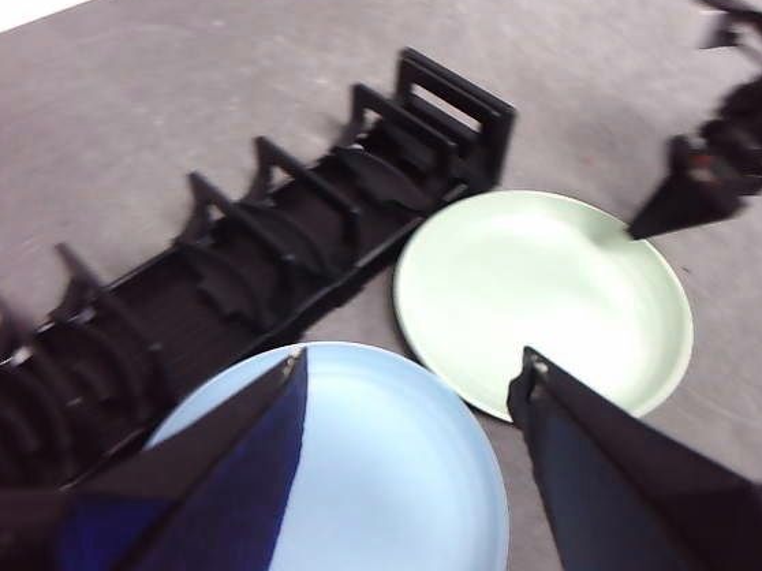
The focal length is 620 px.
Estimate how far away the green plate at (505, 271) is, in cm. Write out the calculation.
True size: about 21.0 cm
Edge pixels: (397, 309), (686, 300)
Size in the image = sqrt((686 - 397)^2 + (309 - 300)^2) = 289 px
Depth = focal length * true size / size in the image = 620 * 21.0 / 289 = 45.1 cm
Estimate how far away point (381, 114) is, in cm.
49.6
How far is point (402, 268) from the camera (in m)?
0.45
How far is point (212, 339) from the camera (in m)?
0.42
